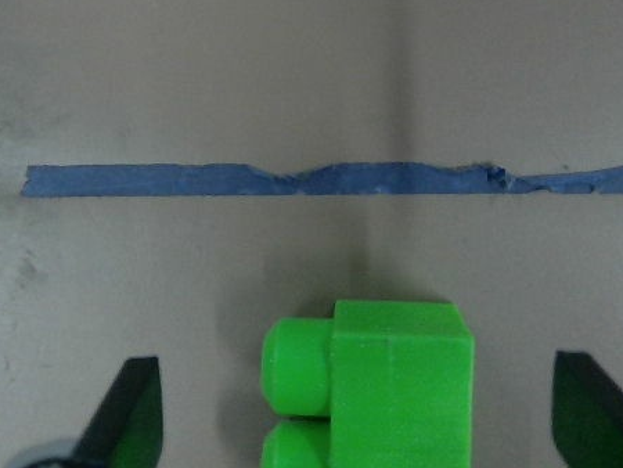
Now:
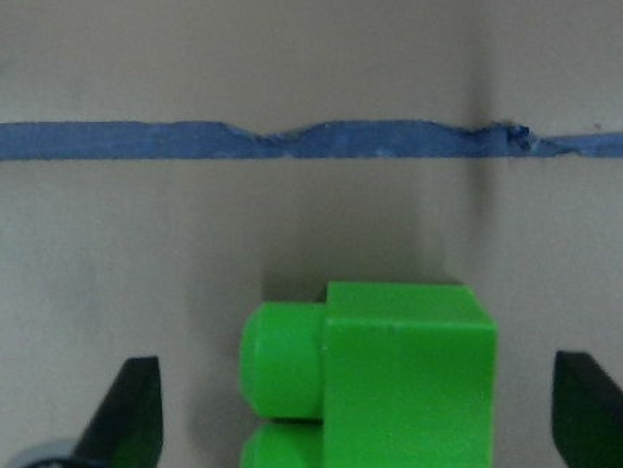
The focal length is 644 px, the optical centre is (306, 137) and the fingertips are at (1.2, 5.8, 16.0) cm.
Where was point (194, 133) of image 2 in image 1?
[222, 174]
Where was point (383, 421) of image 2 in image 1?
[380, 420]
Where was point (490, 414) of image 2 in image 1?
[471, 416]
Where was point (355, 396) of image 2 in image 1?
[356, 398]
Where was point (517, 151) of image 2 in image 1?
[496, 188]
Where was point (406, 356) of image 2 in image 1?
[399, 364]
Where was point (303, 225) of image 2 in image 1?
[315, 251]
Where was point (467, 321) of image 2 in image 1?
[453, 335]
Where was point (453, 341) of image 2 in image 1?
[438, 352]
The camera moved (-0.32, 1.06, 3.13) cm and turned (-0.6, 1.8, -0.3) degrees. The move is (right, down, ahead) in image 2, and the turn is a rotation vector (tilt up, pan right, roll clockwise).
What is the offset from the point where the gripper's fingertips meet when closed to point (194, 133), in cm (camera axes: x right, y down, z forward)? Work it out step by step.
Match in image 1: (222, 174)
Lens distortion: small
Corrected for the turn = (222, 174) rotated by (0.6, -1.8, 0.3) degrees = (201, 167)
Parallax in y = 167 - 133 = 34 px
Pixels from centre = 167 - 137 = 30 px
Depth = (focal length · move down - pixels from centre · move ahead) / parallax = (644 · 1.06 - 30 · 3.13) / 34 = (682.64 - 93.9) / 34 = 588.74 / 34 = 17.3 cm
Right of the camera = (x - centre x) · depth / focal length = (194 - 306) · 17.3 / 644 = -3.0 cm
Down from the camera = (y - centre y) · depth / focal length = (133 - 137) · 17.3 / 644 = -0.1 cm
From the fingertips = (right, down, depth) - fingertips = (-3.0, -0.1, 17.3) - (1.2, 5.8, 16.0) = (-4.2, -5.9, 1.3) cm
Would closing now pinch that exact spot? no
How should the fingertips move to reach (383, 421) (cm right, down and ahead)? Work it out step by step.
Match in image 1: (380, 420)
Lens distortion: small
Corrected for the turn = (380, 420) rotated by (0.6, -1.8, 0.3) degrees = (358, 411)
Parallax in x = 358 - 383 = -25 px
Pixels from centre = 358 - 306 = 52 px
Depth = (focal length · move right - pixels from centre · move ahead) / parallax = (644 · (-0.32) - 52 · 3.13) / (-25) = (-206.08 - 162.76) / (-25) = -368.84 / (-25) = 14.8 cm
Right of the camera = (x - centre x) · depth / focal length = (383 - 306) · 14.8 / 644 = 1.8 cm
Down from the camera = (y - centre y) · depth / focal length = (421 - 137) · 14.8 / 644 = 6.5 cm
From the fingertips = (right, down, depth) - fingertips = (1.8, 6.5, 14.8) - (1.2, 5.8, 16.0) = (0.6, 0.7, -1.2) cm
Would closing now pinch that exact spot? yes
